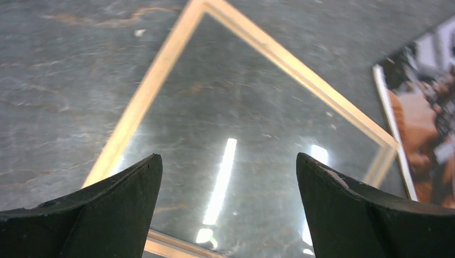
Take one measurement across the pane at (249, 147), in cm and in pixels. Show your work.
Actual size ~ 29.2 cm
Edges: (186, 240), (294, 81)
Size in pixels = sqrt((294 - 186)**2 + (240 - 81)**2) = 192 px
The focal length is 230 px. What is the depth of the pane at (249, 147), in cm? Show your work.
Depth = focal length * actual size / size in pixels = 230 * 29.2 / 192 = 35.0 cm
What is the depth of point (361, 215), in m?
0.074
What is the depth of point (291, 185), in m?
0.387
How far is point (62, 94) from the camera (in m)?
0.269
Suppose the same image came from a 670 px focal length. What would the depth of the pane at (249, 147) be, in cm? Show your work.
Depth = focal length * actual size / size in pixels = 670 * 29.2 / 192 = 101.9 cm
